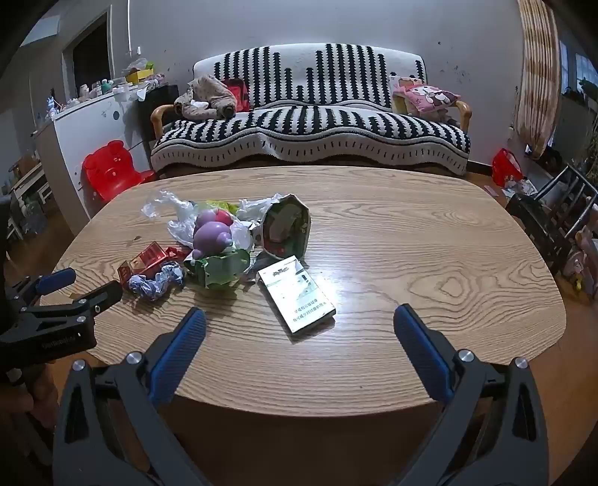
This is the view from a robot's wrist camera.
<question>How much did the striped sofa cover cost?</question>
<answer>Can't tell from a photo.</answer>
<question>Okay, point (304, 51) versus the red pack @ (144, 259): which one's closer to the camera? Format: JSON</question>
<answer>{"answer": "red pack @ (144, 259)"}</answer>
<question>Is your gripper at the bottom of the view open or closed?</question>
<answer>The gripper is open.</answer>
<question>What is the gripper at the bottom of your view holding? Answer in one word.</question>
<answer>Nothing</answer>
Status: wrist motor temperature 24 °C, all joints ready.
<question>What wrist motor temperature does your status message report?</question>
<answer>The wrist motor temperature is reported as 24 °C.</answer>
